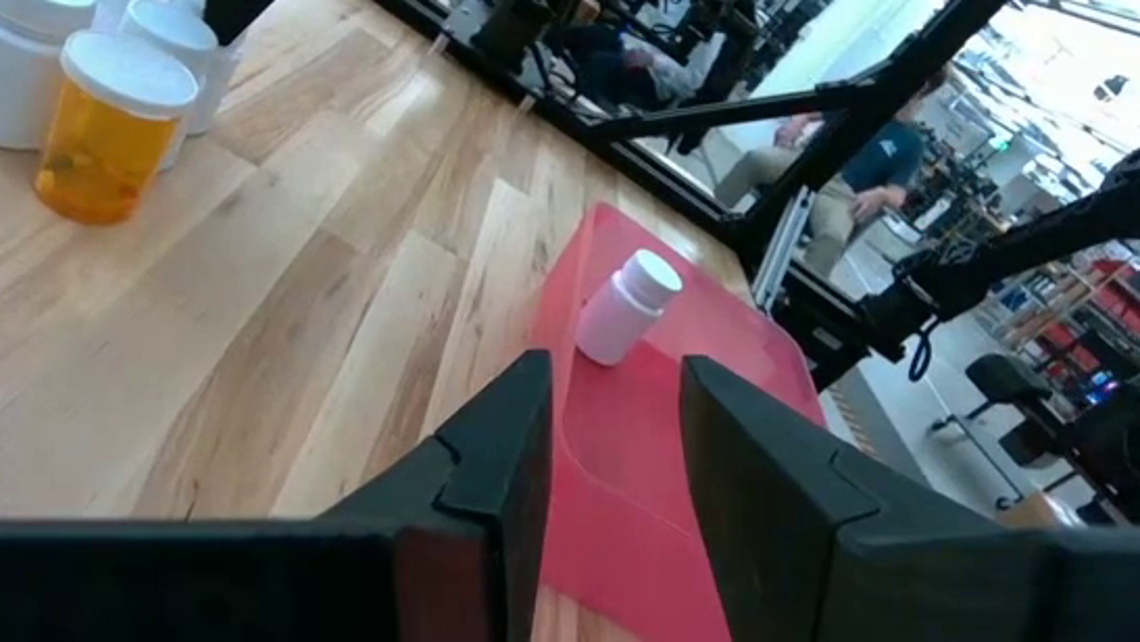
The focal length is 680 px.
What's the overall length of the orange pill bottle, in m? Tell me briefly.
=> Physically, the orange pill bottle is about 0.076 metres in length.
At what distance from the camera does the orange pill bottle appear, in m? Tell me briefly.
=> The z-distance from the camera to the orange pill bottle is 0.250 metres.
